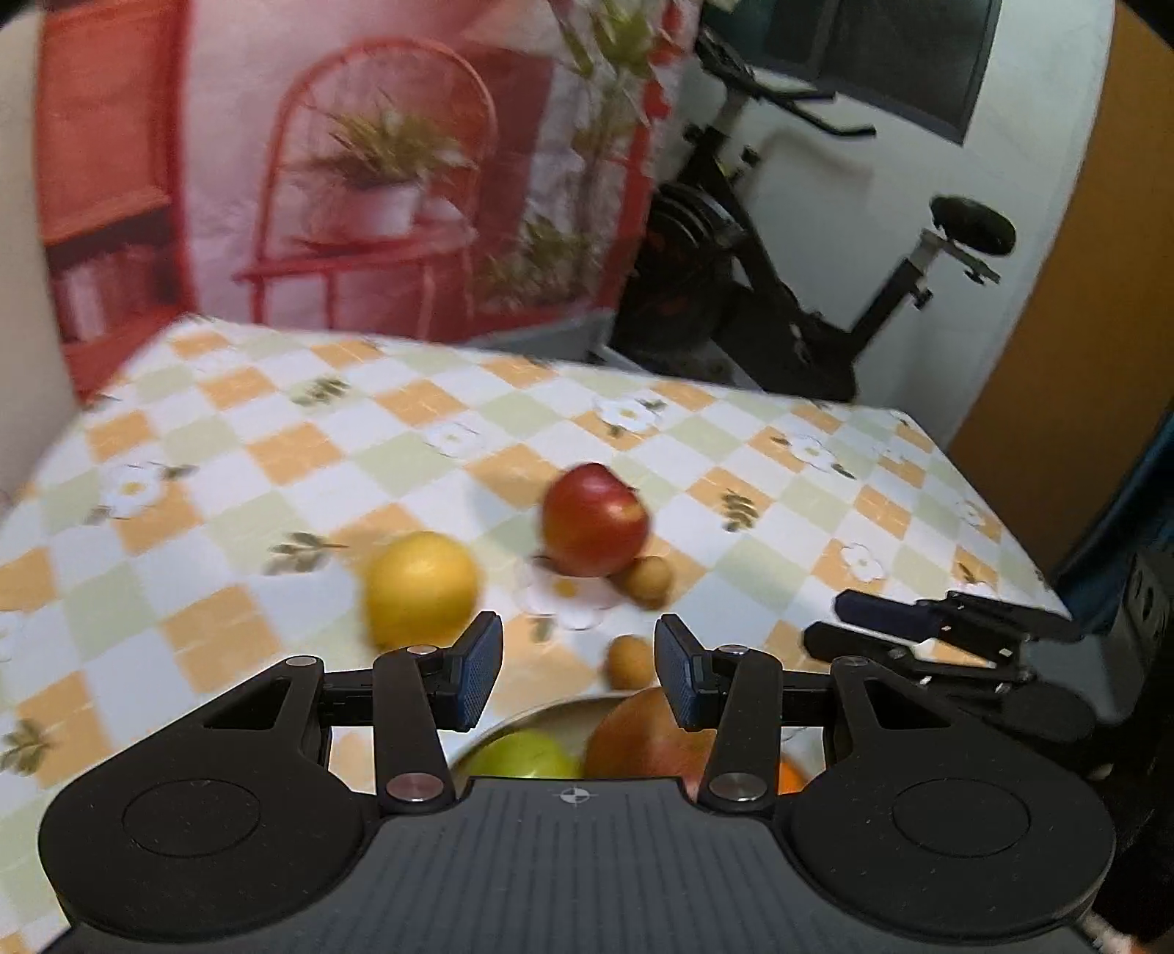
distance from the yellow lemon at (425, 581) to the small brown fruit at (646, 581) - 4.9 inches.
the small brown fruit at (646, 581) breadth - 1.1 inches.
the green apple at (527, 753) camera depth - 7.3 inches.
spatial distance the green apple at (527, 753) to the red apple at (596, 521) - 4.9 inches.
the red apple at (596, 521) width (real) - 2.2 inches.
